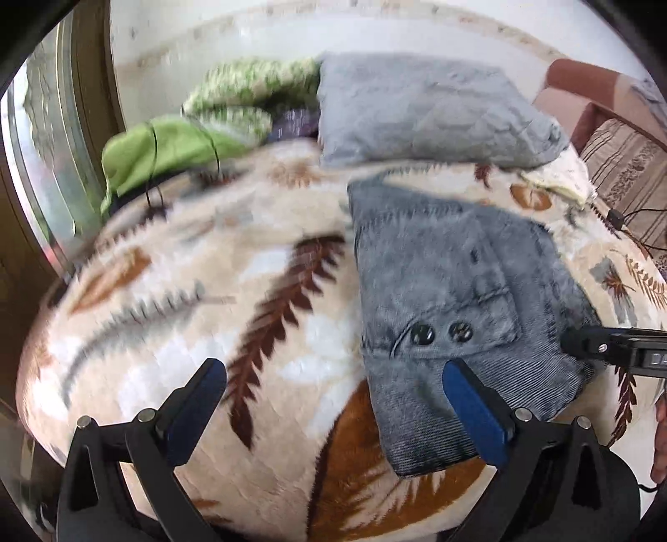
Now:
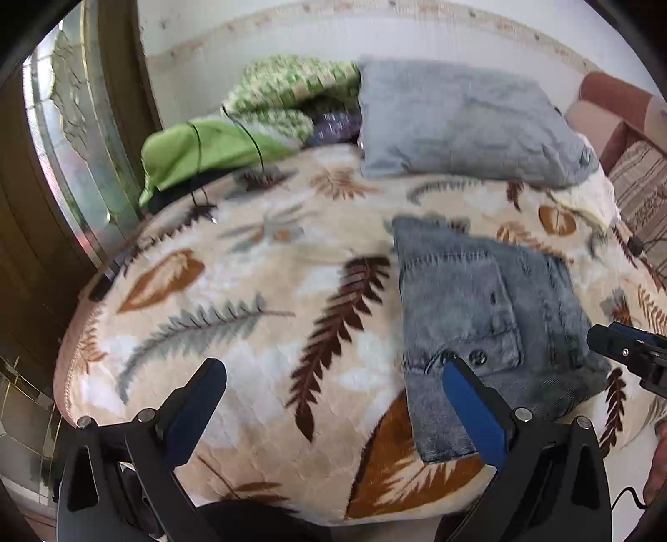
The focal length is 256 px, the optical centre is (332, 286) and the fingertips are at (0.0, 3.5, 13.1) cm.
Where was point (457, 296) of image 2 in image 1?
[428, 257]
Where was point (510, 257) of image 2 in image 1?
[489, 216]
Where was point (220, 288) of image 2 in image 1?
[161, 280]
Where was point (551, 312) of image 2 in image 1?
[544, 279]
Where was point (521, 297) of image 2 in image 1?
[509, 258]
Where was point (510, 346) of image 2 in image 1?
[502, 316]
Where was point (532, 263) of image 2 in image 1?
[515, 223]
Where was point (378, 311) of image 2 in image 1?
[331, 290]
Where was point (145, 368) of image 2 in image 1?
[85, 370]
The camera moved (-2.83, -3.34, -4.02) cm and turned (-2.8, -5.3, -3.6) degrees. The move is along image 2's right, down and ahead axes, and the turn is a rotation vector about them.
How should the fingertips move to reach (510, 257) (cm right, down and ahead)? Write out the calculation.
Match in image 1: (489, 216)
Lens distortion: too large to triangulate
Depth ≈ 21.5 cm
Right of the camera ≈ 18.1 cm
Down from the camera ≈ -3.0 cm
Offset = (right, down, depth) - fingertips = (18.1, -3.0, 21.5) - (0.0, 3.5, 13.1) = (18.1, -6.5, 8.4) cm
Between the fingers? no
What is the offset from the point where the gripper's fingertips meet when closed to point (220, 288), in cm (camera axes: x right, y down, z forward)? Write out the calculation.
Match in image 1: (161, 280)
Lens distortion: too large to triangulate
Depth ≈ 30.5 cm
Right of the camera ≈ -14.4 cm
Down from the camera ≈ 0.2 cm
Offset = (right, down, depth) - fingertips = (-14.4, 0.2, 30.5) - (0.0, 3.5, 13.1) = (-14.4, -3.3, 17.4) cm
Between the fingers? no
